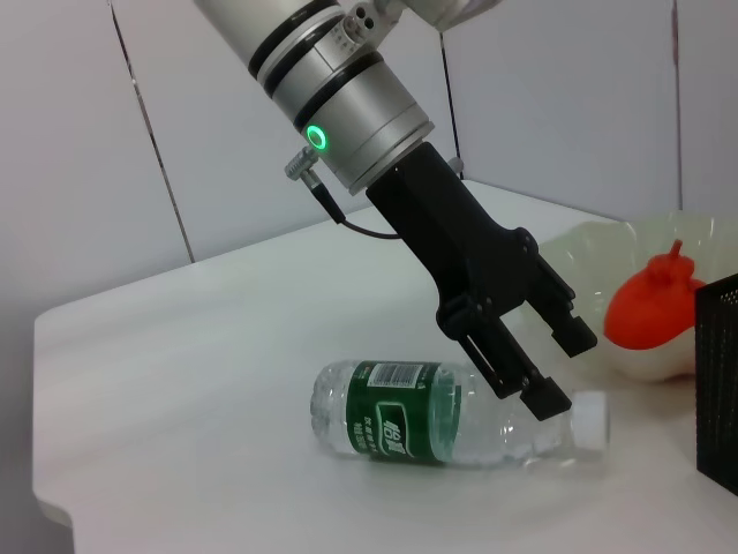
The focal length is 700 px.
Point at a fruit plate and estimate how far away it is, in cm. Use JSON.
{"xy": [600, 248], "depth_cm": 59.8}
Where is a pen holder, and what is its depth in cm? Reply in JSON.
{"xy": [721, 381], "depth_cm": 35.1}
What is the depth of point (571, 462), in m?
0.418
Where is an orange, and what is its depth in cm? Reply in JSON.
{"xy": [652, 312], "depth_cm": 46.6}
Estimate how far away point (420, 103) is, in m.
0.975
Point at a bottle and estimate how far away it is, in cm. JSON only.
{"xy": [427, 416], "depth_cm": 41.2}
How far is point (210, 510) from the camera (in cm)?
44.1
